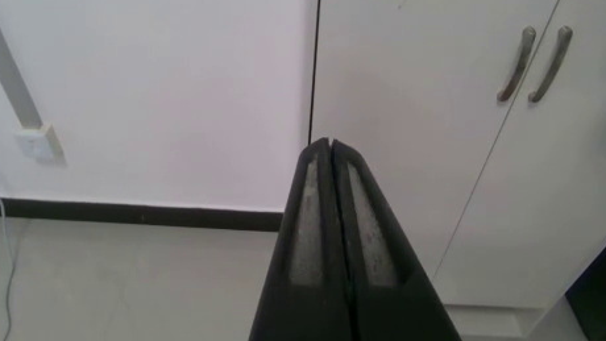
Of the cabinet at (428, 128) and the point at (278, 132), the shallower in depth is the cabinet at (428, 128).
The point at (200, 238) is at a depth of 107.6 cm.
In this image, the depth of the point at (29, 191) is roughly 103.3 cm.
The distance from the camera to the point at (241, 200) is 104.0 cm.
